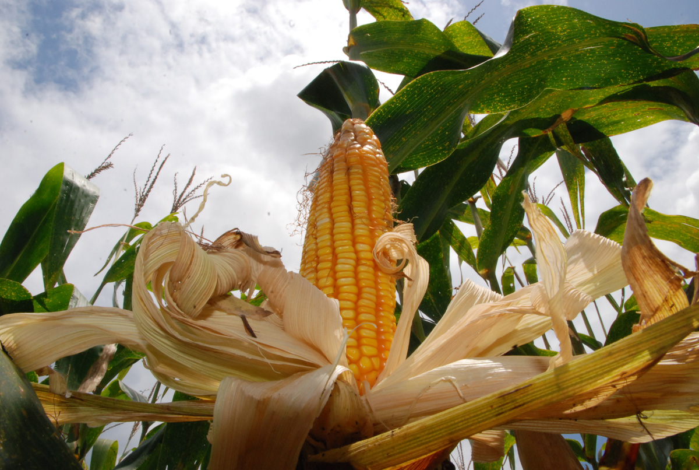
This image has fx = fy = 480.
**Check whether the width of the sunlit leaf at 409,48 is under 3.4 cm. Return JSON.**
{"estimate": false}

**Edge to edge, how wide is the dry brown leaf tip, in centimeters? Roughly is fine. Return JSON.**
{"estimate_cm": 4}

